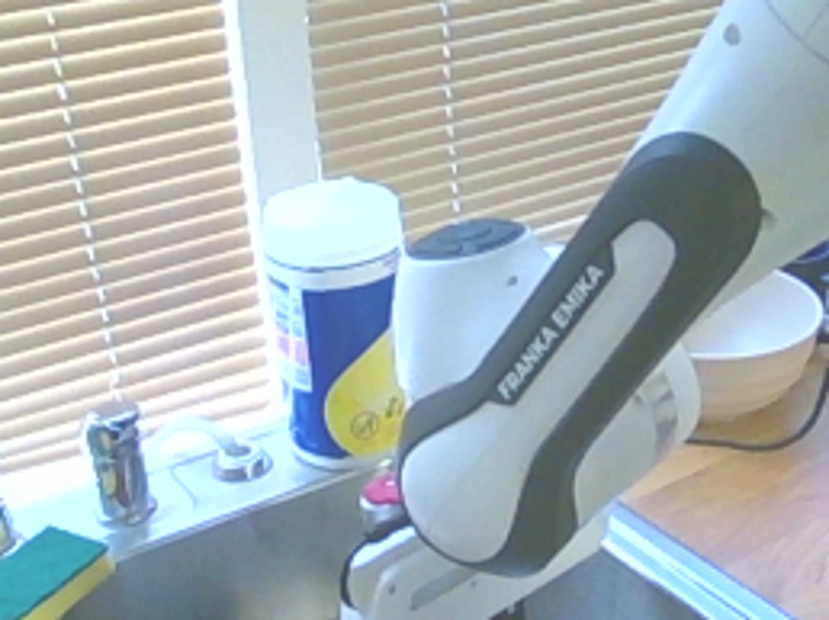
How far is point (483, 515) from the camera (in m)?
0.586
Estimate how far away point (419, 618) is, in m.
0.749
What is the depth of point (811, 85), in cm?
47.9
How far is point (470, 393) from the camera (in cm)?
58.2
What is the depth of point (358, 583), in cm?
72.9
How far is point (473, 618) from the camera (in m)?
0.781
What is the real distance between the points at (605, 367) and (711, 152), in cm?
10.1
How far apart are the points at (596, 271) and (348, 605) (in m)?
0.314
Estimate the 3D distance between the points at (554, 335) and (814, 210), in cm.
11.9
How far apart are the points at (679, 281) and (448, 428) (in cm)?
14.3
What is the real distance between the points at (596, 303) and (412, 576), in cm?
27.3
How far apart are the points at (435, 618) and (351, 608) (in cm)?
5.3
